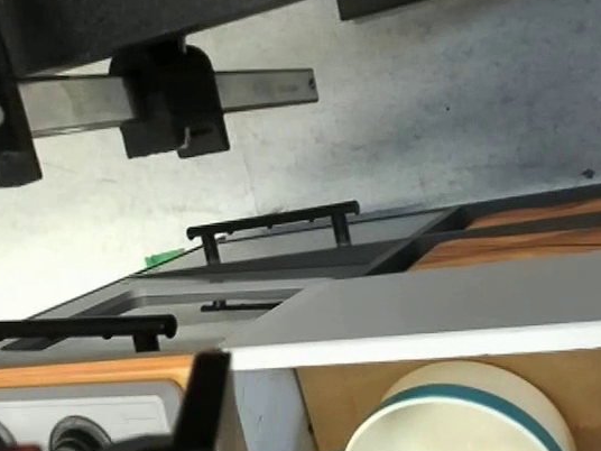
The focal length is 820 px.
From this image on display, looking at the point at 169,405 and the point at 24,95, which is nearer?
the point at 24,95

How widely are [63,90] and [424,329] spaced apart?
0.720 ft

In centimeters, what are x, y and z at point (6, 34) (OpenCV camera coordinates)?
(-9.0, -5.8, 26.1)

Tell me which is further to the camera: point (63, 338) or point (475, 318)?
point (63, 338)

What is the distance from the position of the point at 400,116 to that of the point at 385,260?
355 millimetres

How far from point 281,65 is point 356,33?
0.340 ft

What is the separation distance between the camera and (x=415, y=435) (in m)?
0.469

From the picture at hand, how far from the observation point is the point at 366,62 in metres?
0.973

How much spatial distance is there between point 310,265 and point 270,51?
1.289 feet

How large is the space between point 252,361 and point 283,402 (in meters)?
0.064

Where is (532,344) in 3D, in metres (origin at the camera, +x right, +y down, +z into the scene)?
(0.108, 0.056, 0.376)

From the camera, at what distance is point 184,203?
44.21 inches

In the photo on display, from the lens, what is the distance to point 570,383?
17.36 inches

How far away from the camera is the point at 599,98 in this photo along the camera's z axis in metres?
0.867

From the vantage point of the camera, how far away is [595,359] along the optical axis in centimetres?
43.2

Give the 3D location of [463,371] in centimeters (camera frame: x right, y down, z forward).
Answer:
(9.1, 8.1, 44.8)

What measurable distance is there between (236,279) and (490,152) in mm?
359

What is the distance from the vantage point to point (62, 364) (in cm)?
47.9

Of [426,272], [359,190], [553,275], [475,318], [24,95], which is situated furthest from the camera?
[359,190]

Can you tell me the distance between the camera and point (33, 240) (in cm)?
125.6

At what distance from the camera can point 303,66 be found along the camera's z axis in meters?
1.008

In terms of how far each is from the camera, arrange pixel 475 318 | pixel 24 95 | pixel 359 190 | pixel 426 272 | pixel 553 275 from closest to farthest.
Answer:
pixel 24 95 → pixel 475 318 → pixel 553 275 → pixel 426 272 → pixel 359 190

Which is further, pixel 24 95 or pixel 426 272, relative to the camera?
pixel 426 272
